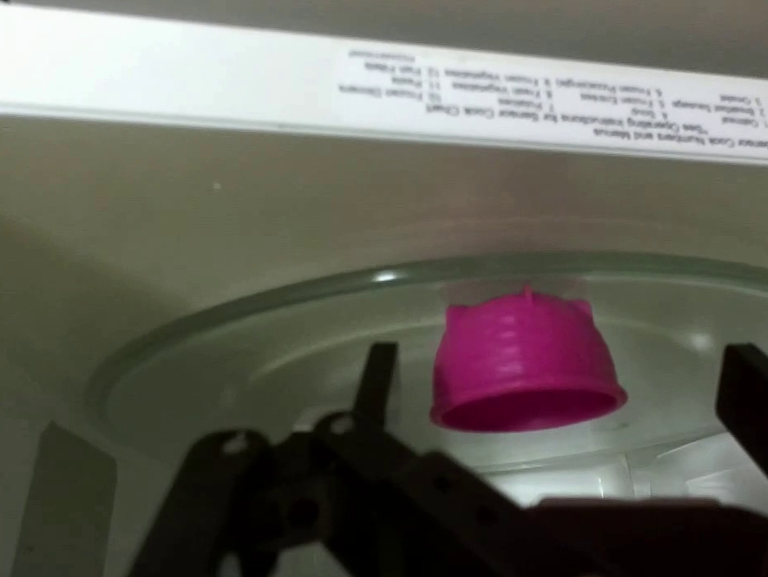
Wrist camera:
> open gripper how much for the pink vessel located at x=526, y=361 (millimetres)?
It measures about 53 millimetres.
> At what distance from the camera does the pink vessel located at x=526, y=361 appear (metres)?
Roughly 0.165 metres.
